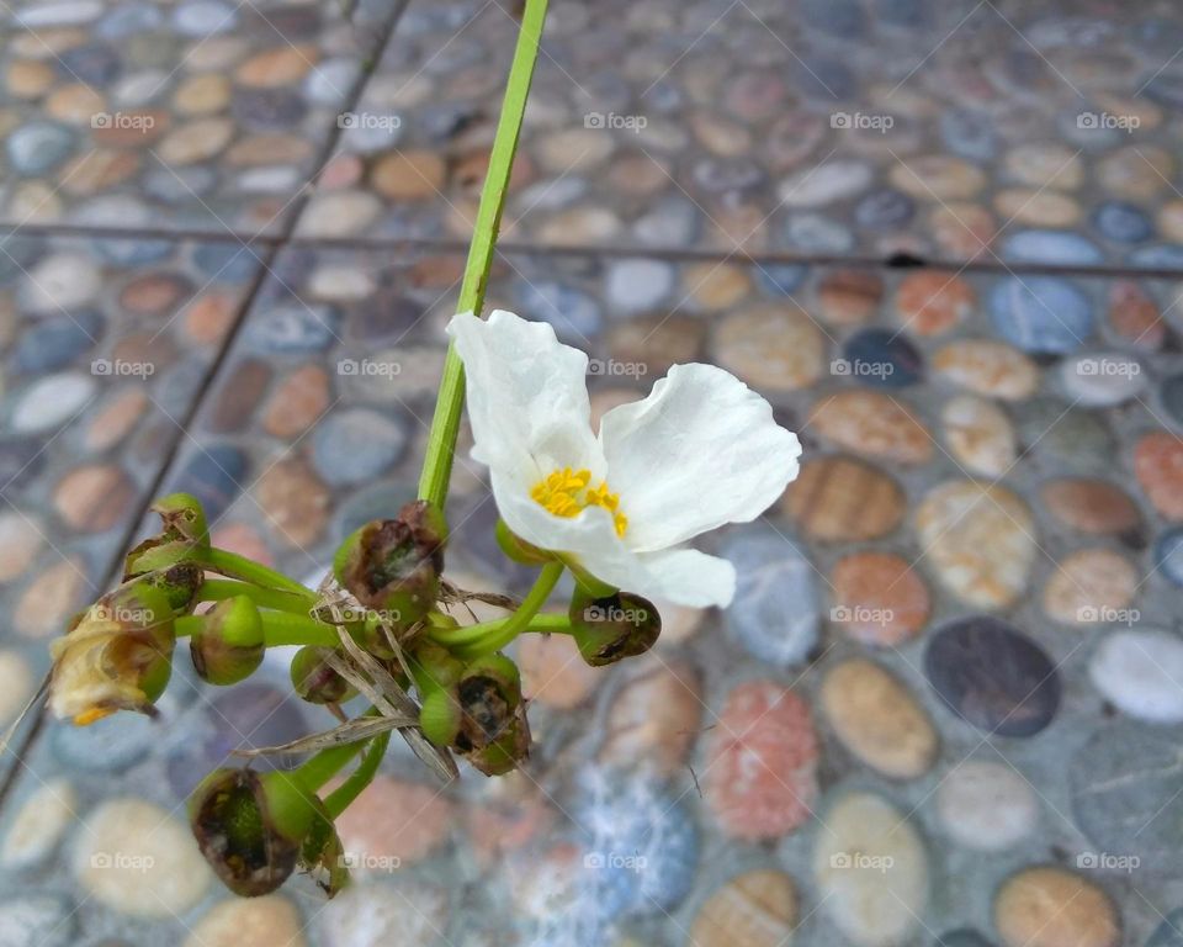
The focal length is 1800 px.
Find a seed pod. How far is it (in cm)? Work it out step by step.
Pixel: (613, 627)
Edges: (571, 625), (661, 627)
Apparent size = sqrt((661 - 571)**2 + (627 - 625)**2) = 90 px
True size ~ 1.0 cm
Depth = focal length * true size / apparent size = 1800 * 1.0 / 90 = 20.0 cm
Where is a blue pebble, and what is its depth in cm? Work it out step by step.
Pixel: (773, 598)
Edges: (757, 529), (788, 666)
Apparent size = sqrt((788 - 757)**2 + (666 - 529)**2) = 140 px
True size ~ 2.6 cm
Depth = focal length * true size / apparent size = 1800 * 2.6 / 140 = 33.4 cm
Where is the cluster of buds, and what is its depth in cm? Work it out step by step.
Pixel: (327, 667)
Edges: (51, 692), (652, 643)
Apparent size = sqrt((652 - 51)**2 + (692 - 643)**2) = 603 px
True size ~ 6.7 cm
Depth = focal length * true size / apparent size = 1800 * 6.7 / 603 = 20.0 cm
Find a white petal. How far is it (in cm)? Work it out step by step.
Pixel: (694, 455)
Edges: (610, 487), (778, 426)
Apparent size = sqrt((778 - 610)**2 + (487 - 426)**2) = 179 px
True size ~ 2.2 cm
Depth = focal length * true size / apparent size = 1800 * 2.2 / 179 = 22.1 cm
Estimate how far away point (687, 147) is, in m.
0.430
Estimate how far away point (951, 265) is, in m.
0.395
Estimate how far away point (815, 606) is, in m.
0.333
